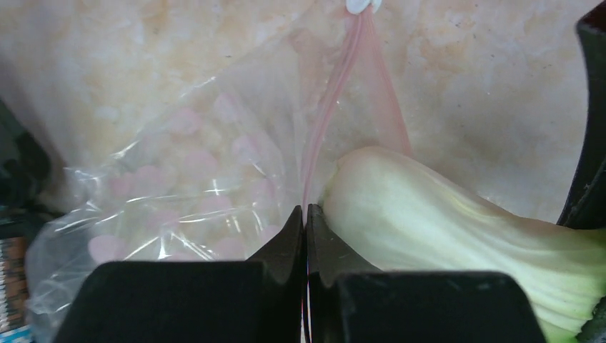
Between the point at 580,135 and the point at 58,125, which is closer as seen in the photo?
the point at 580,135

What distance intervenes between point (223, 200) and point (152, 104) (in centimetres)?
12.0

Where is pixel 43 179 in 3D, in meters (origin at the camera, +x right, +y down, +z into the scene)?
(-0.221, 0.006, 0.255)

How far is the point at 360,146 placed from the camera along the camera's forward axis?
274mm

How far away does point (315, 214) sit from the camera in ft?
0.43

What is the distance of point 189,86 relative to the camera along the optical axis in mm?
300

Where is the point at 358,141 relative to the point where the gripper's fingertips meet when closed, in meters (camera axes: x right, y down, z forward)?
(0.045, -0.046, 0.126)

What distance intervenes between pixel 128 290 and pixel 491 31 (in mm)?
330

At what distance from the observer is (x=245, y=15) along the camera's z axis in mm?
301

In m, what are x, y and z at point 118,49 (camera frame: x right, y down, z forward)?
(-0.194, -0.125, 0.313)

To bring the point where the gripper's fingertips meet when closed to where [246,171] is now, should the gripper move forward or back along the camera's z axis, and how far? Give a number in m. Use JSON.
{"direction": "forward", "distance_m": 0.134}

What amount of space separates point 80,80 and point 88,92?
18 mm

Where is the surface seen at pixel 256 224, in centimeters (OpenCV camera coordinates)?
(-4.6, 4.7, 27.9)

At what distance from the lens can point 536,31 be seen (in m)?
0.27

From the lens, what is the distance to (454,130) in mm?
266

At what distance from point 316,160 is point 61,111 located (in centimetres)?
26.8

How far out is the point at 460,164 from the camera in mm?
262

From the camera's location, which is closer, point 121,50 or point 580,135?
point 580,135

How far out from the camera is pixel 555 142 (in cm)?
25.5

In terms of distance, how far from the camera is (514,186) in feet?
0.84

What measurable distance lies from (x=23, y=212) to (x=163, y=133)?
126 millimetres

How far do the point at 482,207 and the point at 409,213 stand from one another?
3.3 centimetres

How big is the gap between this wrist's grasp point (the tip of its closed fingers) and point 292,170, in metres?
0.13

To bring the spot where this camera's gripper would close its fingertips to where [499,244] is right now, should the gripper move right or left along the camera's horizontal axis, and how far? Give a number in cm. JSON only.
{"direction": "right", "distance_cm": 8.2}

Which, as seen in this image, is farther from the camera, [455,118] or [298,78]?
[298,78]
